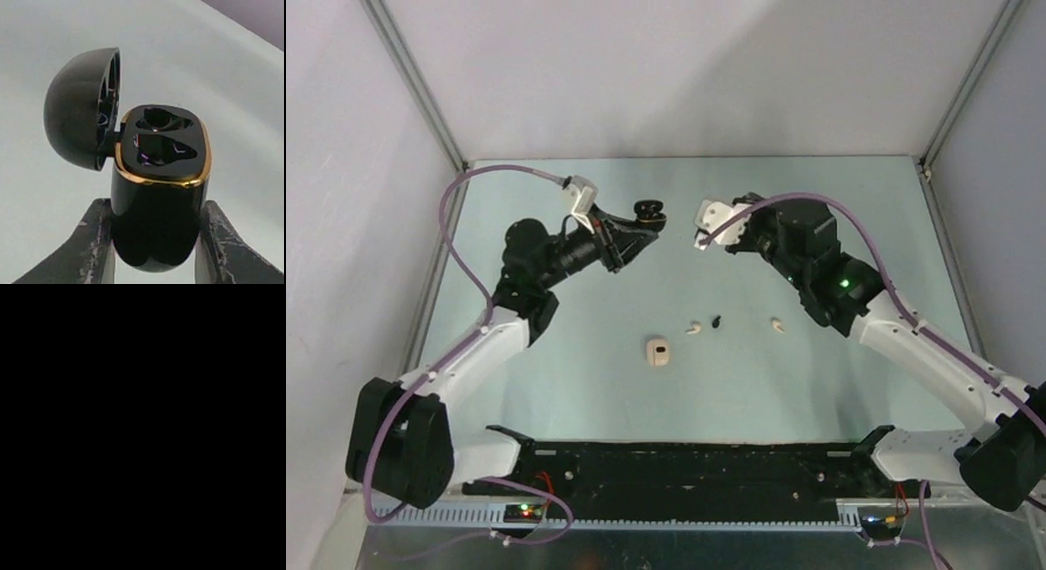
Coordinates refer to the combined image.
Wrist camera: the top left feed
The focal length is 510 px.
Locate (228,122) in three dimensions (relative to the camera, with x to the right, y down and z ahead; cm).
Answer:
(10.7, -2.3, 62.3)

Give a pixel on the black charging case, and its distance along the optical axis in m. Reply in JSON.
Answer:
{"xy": [159, 174], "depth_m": 0.115}

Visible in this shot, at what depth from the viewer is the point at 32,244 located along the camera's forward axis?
0.440m

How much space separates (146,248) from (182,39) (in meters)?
0.625

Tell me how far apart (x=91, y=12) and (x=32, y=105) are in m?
0.212

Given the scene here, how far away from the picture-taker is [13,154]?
502mm

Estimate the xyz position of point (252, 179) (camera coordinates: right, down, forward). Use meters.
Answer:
(0.125, 0.043, 0.567)

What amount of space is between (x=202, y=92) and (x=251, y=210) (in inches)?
7.26

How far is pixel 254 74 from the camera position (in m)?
0.711

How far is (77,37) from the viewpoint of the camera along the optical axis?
2.165 feet

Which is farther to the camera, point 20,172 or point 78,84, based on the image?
point 20,172

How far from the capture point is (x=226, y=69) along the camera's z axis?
0.703m

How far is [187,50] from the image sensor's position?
708mm

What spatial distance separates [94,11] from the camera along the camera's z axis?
0.713m

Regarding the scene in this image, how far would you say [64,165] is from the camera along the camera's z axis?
0.509 meters

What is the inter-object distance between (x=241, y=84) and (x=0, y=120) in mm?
326
